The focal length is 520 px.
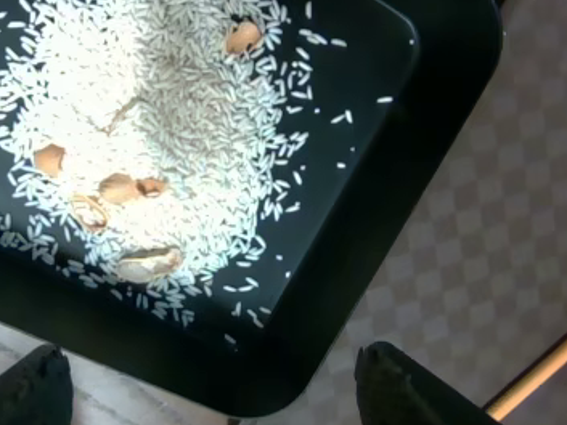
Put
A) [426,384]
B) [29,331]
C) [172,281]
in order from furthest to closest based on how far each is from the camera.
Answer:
[172,281] → [29,331] → [426,384]

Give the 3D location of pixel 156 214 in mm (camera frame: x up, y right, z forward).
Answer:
(-1, -53, 213)

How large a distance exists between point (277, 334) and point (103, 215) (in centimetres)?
9.4

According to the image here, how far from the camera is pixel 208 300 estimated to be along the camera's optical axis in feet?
0.76

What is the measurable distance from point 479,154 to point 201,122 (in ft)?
0.43

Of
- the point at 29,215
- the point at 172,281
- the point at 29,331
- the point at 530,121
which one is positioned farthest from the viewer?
the point at 530,121

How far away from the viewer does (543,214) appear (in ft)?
0.89

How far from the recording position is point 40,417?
0.08m

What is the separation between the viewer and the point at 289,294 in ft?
0.79

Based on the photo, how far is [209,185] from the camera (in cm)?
21.7

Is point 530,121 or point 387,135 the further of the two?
point 530,121

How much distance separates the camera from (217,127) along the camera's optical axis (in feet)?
0.70

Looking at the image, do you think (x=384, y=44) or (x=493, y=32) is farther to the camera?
(x=384, y=44)

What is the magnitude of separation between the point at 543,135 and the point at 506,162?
2.2cm

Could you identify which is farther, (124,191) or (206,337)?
(206,337)

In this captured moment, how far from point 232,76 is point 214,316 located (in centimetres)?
10.6

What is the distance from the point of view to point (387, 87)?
23.3 cm

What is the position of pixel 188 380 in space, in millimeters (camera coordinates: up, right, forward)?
(-67, -38, 206)

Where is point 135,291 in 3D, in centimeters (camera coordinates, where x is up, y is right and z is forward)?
(-3.4, -6.4, 22.2)

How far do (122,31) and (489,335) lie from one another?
8.89 inches

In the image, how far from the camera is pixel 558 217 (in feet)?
0.89

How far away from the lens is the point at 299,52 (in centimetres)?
21.7

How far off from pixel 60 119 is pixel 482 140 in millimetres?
186
